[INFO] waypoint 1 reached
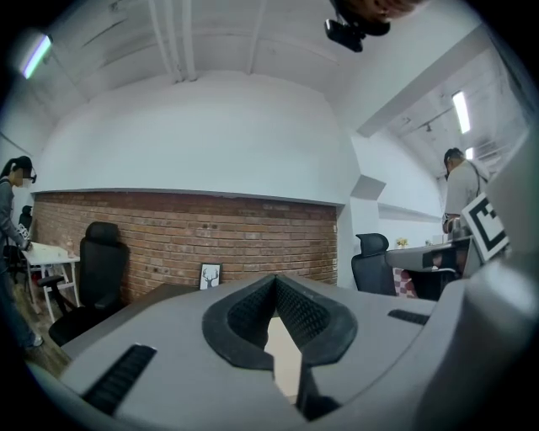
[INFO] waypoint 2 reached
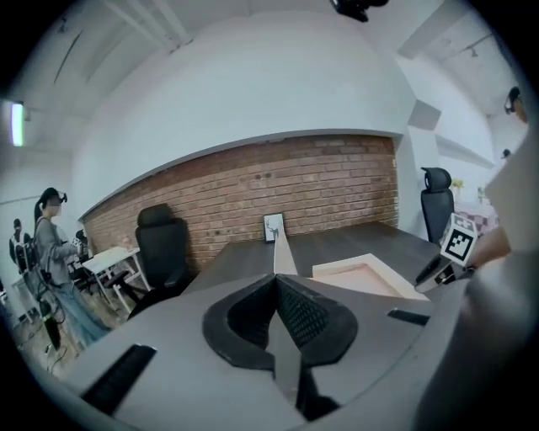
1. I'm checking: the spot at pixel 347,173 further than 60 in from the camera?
no
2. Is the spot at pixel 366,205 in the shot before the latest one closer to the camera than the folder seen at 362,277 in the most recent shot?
no
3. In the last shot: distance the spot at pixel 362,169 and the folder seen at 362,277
30 in
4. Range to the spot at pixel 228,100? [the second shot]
24 in
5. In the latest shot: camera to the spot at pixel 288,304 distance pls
3 in
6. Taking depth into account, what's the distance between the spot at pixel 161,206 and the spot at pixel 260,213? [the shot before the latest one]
30 in
